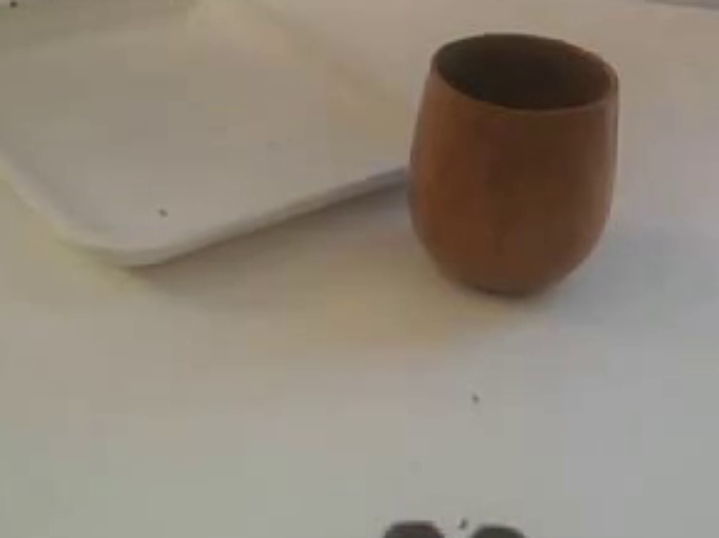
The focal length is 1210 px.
the spot at pixel (16,80) depth (from camera) (centimeters): 57.4
the spot at pixel (480,169) distance to camera (centimeters): 40.4
the spot at pixel (142,233) z-depth (centimeters): 46.8
the spot at pixel (480,169) ↔ the spot at pixel (601,240) distance (centimeters): 9.6
real distance the spot at pixel (95,265) to the spot at pixel (391,354) (centimeters): 11.7
camera range to the spot at pixel (95,265) (centimeters): 44.9
range delta the spot at pixel (601,240) minus the spot at pixel (552,188) (centimeters): 7.3
depth of the spot at pixel (391,354) (centimeters): 41.0
